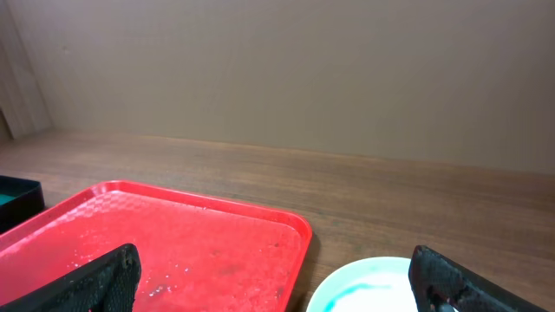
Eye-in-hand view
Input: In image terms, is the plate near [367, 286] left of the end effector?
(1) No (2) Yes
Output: 1
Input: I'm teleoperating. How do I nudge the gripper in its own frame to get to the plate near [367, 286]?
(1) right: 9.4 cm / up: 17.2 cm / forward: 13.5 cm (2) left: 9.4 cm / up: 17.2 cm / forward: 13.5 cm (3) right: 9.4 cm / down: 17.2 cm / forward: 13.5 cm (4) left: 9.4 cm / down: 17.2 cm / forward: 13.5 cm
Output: 3
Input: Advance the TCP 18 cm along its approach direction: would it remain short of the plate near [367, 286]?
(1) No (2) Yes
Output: 1
